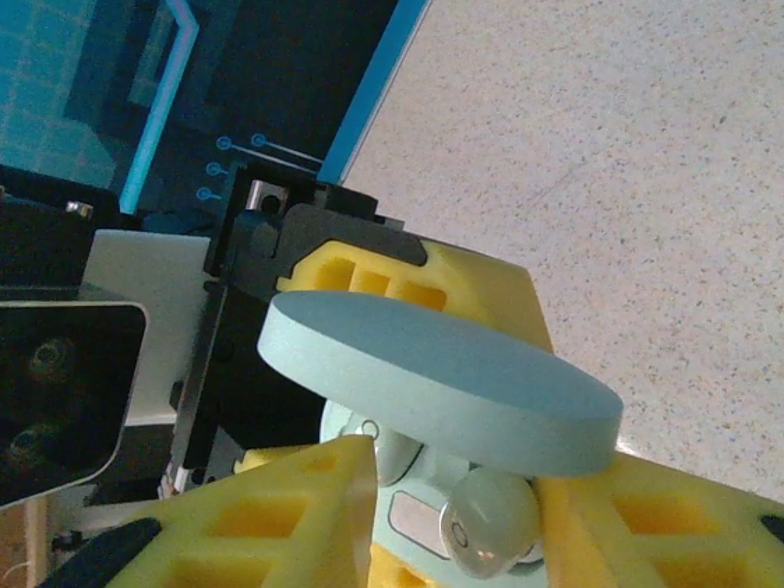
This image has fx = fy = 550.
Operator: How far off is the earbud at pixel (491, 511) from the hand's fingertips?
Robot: Roughly 15 mm.
